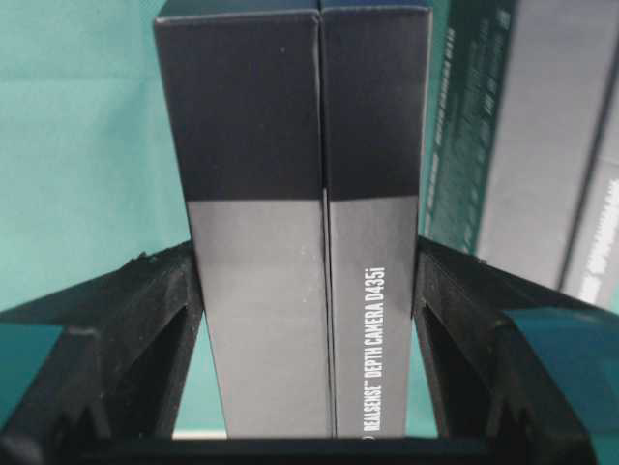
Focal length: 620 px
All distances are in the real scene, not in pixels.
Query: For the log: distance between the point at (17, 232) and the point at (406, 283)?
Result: 24.1 centimetres
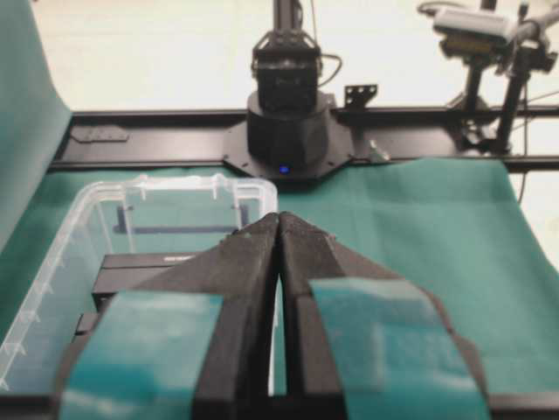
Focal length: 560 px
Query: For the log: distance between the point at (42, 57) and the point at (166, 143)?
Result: 23.4 centimetres
